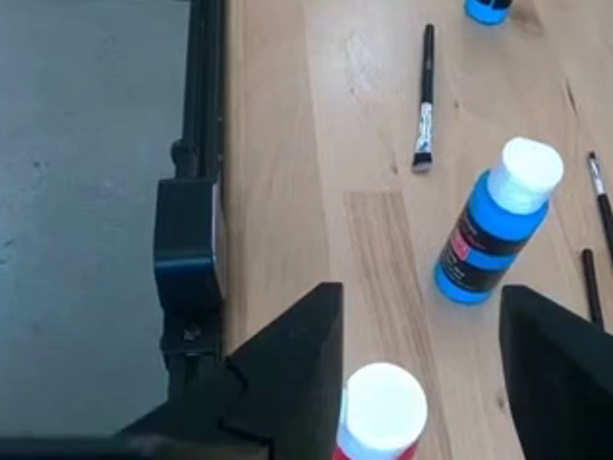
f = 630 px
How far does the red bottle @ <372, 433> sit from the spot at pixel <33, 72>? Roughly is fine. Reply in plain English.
approx 59 inches
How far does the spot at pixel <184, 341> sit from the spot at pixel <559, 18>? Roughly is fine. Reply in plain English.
approx 15 inches
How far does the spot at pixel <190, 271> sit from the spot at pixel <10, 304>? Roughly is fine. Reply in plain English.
approx 40 inches
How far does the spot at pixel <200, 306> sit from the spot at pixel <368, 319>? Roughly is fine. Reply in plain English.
approx 3 inches
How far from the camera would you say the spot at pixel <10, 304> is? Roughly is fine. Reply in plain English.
46 inches or so.
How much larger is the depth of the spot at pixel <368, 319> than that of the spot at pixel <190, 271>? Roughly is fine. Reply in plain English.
My estimate is 2 inches.
